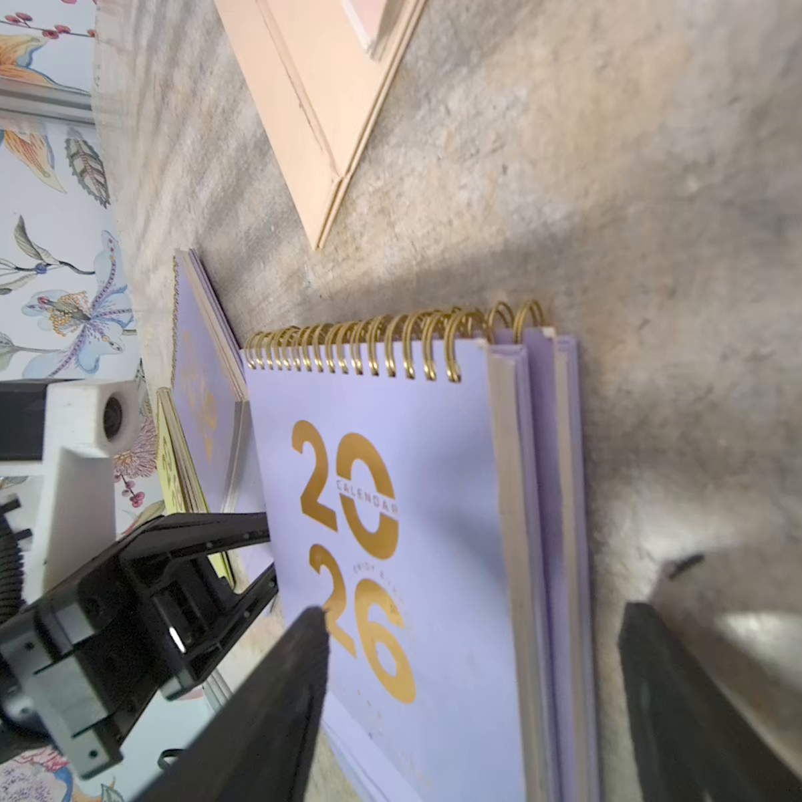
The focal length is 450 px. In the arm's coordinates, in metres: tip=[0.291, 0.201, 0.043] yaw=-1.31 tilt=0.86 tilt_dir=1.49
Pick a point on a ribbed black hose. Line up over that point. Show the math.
Ribbed black hose: at (6, 555)
Where the gripper would land: (486, 627)
Gap right in the picture: about -0.201 m
Gap up in the picture: about -0.040 m (as if seen from straight overhead; perspective puts the point's pixel above the landing spot)
Picture right, in the arm's axes = (cos(yaw), sin(yaw)) = (cos(-1.31), sin(-1.31)) = (0.258, -0.966)
Picture up, in the arm's axes = (-sin(yaw), cos(yaw)) = (0.966, 0.258)
Move = gap right * picture right + gap up * picture up = -0.201 * (0.258, -0.966) + (-0.040) * (0.966, 0.258) = (-0.090, 0.184) m
Goal = tip + move = (0.291, 0.201) + (-0.090, 0.184) = (0.201, 0.385) m
Length of the move = sqrt((-0.090)^2 + 0.184^2) = 0.205 m
Already lined up (within 0.02 m)? 0.205 >= 0.02, so no
